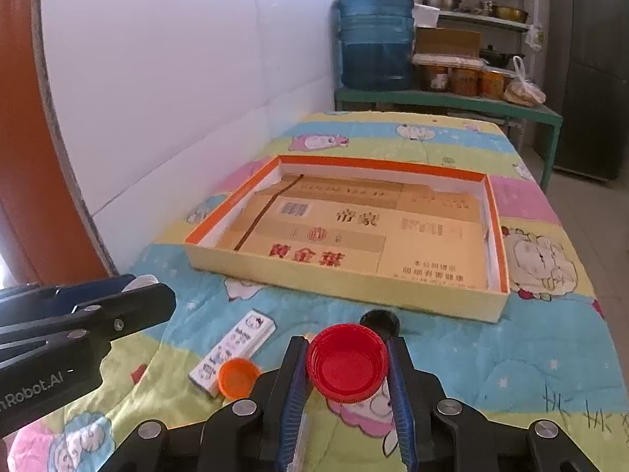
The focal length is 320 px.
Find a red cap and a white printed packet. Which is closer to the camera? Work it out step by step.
Red cap: pixel (348, 362), depth ≈ 11.5 cm
White printed packet: pixel (234, 352), depth ≈ 21.9 cm
Comparison: 11.5 < 21.9
Answer: red cap
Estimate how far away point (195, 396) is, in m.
0.20
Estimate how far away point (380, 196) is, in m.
0.40
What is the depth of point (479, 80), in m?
0.94
